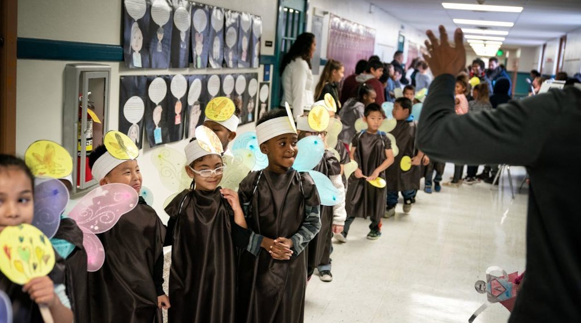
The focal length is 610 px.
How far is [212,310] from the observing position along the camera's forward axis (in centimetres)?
251

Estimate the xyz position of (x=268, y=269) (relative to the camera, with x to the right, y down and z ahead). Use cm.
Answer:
(-10, 47, 268)

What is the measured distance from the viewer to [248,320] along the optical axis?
2682 mm

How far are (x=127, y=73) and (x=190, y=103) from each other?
97 cm

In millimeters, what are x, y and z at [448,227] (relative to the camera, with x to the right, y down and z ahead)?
(1569, 656, 6098)

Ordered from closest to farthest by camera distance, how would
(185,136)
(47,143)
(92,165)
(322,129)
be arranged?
1. (47,143)
2. (92,165)
3. (322,129)
4. (185,136)

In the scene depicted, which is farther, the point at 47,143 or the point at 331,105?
the point at 331,105

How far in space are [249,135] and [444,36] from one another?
1706mm

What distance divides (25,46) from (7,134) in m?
0.42

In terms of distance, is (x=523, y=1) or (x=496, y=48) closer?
(x=523, y=1)

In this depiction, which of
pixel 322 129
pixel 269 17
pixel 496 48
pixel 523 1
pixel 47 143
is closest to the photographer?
pixel 47 143

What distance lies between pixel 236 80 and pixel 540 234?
4.55 m

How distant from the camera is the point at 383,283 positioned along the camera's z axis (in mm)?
4348

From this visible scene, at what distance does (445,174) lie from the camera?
9.48 metres

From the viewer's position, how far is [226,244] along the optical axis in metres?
2.53

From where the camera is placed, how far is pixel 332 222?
3801 mm

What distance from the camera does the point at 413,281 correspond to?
4434 mm

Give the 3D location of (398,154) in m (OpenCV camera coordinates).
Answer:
(1.09, -0.07, 6.20)

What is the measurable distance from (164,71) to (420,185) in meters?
4.87

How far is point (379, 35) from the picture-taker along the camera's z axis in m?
13.9

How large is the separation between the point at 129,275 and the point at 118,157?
0.45m

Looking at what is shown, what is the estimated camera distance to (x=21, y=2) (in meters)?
2.78

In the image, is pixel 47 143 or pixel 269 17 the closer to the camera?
pixel 47 143
